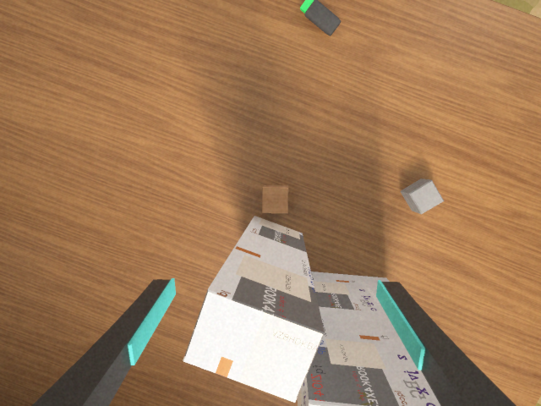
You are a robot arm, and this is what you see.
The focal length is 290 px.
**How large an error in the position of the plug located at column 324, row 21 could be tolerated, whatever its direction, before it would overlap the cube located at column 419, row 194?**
roughly 8 inches

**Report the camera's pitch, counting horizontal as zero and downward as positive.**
roughly 82°

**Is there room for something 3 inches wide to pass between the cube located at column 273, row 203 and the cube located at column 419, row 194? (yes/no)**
yes

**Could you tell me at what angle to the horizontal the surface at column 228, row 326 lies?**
roughly 0°

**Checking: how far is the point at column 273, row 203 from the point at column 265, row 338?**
roughly 8 inches

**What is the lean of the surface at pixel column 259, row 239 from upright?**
roughly 0°

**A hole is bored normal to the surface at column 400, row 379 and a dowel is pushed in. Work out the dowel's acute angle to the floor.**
roughly 0°

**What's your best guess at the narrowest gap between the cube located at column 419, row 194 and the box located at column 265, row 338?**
roughly 5 inches

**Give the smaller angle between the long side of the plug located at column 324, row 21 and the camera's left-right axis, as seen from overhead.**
roughly 39°

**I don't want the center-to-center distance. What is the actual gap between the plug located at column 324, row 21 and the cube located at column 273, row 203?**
roughly 7 inches

